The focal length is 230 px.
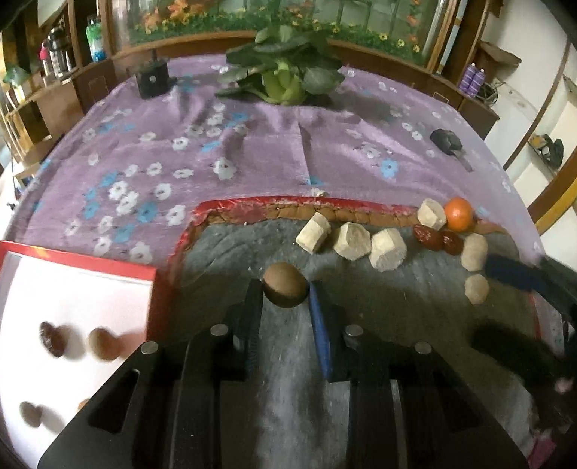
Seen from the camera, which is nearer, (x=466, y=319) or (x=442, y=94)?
(x=466, y=319)

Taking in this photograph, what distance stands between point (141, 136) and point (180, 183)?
0.396 feet

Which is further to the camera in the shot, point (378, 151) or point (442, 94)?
point (442, 94)

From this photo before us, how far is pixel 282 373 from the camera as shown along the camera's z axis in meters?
0.12

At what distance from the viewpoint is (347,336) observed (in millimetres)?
76

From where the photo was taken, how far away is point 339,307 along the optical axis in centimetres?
9.6

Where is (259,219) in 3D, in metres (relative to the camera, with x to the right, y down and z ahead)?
(-0.021, -0.011, 0.169)

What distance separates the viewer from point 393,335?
138 millimetres

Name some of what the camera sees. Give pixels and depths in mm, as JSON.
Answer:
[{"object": "leafy potted plant", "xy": [287, 75], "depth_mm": 244}, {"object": "round brown fruit", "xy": [285, 289], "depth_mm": 114}, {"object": "black box", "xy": [151, 78], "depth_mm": 264}, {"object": "orange", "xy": [458, 213], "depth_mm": 172}, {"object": "purple flowered tablecloth", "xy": [212, 146], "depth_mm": 223}, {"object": "grey felt mat", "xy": [418, 307], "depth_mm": 152}]

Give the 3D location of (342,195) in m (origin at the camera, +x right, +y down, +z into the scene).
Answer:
(0.048, -0.034, 0.197)

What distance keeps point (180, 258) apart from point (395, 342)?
16.0 centimetres

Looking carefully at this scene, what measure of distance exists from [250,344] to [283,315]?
6.3cm

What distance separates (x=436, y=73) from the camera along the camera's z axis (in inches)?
38.48

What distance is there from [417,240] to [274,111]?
22.7cm

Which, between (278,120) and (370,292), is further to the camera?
(278,120)

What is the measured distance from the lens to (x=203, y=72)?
0.35 metres

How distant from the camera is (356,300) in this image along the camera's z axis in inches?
5.91

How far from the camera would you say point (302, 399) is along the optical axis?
0.11m
